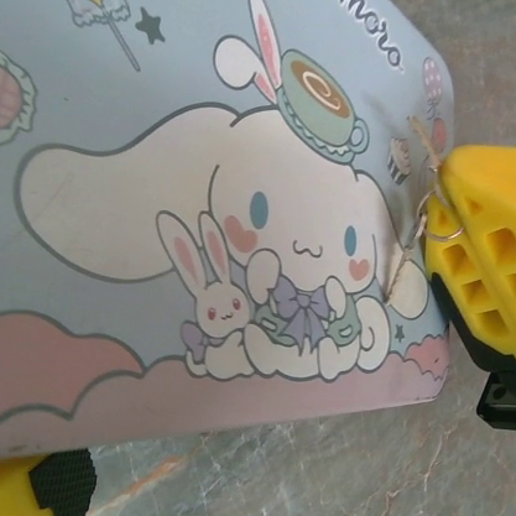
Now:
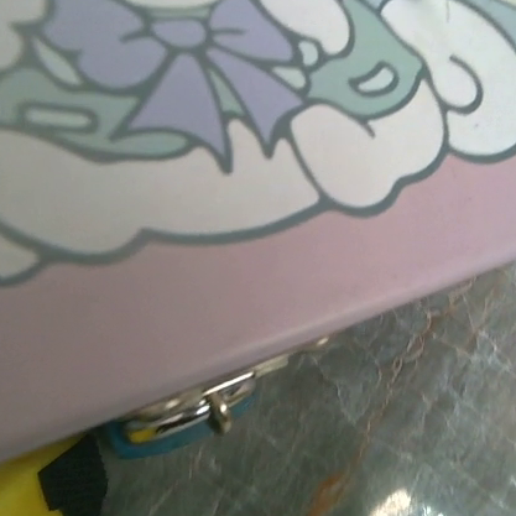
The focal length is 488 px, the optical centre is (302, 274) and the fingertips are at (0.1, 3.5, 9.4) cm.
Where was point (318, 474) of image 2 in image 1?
[168, 451]
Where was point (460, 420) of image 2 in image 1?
[254, 459]
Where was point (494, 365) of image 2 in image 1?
[285, 436]
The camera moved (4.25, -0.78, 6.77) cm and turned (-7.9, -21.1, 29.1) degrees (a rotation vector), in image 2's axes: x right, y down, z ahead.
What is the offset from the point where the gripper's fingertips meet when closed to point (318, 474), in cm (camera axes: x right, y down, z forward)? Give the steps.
In image 1: (168, 451)
Lens distortion: small
With the camera's turn undone = (168, 451) rotated by (7.9, 21.1, -29.1) degrees = (427, 376)
Parallax in x = 427 - 318 = 109 px
Pixels from centre = 427 - 302 = 125 px
Depth = (focal length * move right - pixels from centre * move ahead) / parallax = (488 * 4.25 - 125 * 6.77) / 109 = (2074 - 846.25) / 109 = 1227.75 / 109 = 11.3 cm
Right of the camera = (x - centre x) * depth / focal length = (318 - 302) * 11.3 / 488 = 0.4 cm
Down from the camera = (y - centre y) * depth / focal length = (474 - 274) * 11.3 / 488 = 4.6 cm
Offset = (right, down, depth) - fingertips = (0.4, 4.6, 11.3) - (0.1, 3.5, 9.4) = (0.3, 1.1, 1.9) cm
Would the fingertips close on that exact spot? no
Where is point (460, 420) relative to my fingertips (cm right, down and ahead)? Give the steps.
In image 1: (254, 459)
Lens distortion: small
With the camera's turn undone = (254, 459) rotated by (7.9, 21.1, -29.1) degrees = (511, 351)
Parallax in y = 351 - 420 = -69 px
Pixels from centre = 351 - 274 = 77 px
Depth = (focal length * move down - pixels from centre * move ahead) / parallax = (488 * (-0.78) - 77 * 6.77) / (-69) = (-380.64 - 521.29) / (-69) = -901.93 / (-69) = 13.1 cm
Right of the camera = (x - centre x) * depth / focal length = (460 - 302) * 13.1 / 488 = 4.2 cm
Down from the camera = (y - centre y) * depth / focal length = (420 - 274) * 13.1 / 488 = 3.9 cm
Offset = (right, down, depth) - fingertips = (4.2, 3.9, 13.1) - (0.1, 3.5, 9.4) = (4.1, 0.4, 3.7) cm
Would the fingertips close on that exact spot? no
